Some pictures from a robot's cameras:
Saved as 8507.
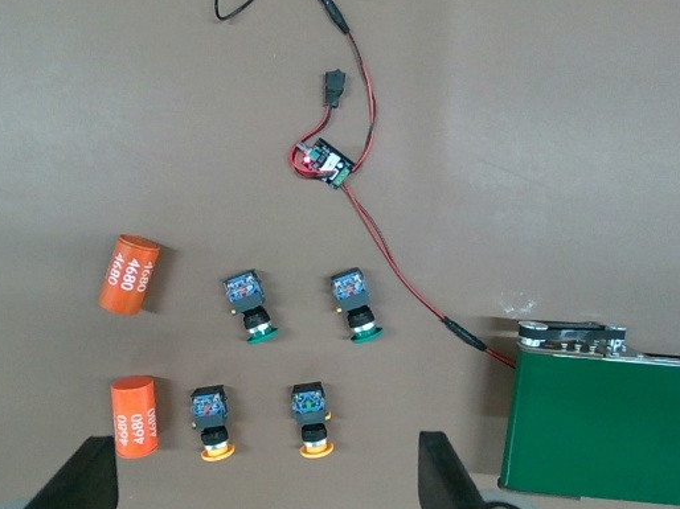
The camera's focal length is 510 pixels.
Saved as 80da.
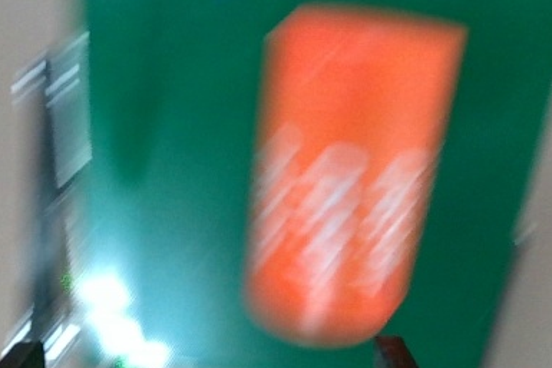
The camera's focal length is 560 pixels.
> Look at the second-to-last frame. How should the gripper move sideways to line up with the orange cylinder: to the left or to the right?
Left
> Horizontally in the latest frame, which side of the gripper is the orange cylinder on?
Right
